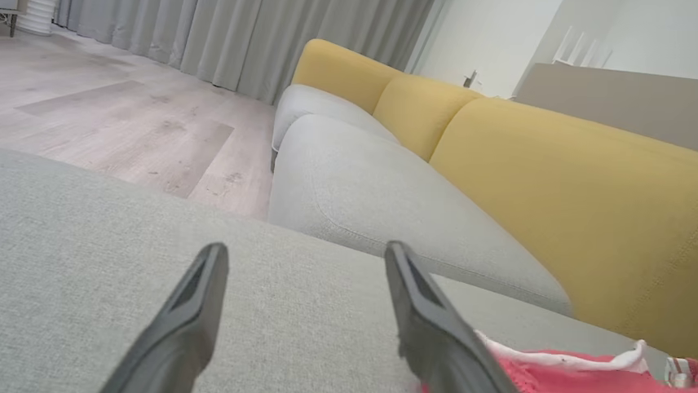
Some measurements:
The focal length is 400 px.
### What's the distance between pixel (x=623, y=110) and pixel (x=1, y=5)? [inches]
I get 116.1 in.

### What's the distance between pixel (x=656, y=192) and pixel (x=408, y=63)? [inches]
I get 121.4 in.

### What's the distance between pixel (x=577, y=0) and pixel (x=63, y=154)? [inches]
I get 82.1 in.

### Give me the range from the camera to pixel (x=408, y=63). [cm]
Looks like 364.7 cm.

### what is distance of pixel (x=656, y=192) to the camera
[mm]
Looks like 789 mm.

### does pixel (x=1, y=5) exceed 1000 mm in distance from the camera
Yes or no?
Yes

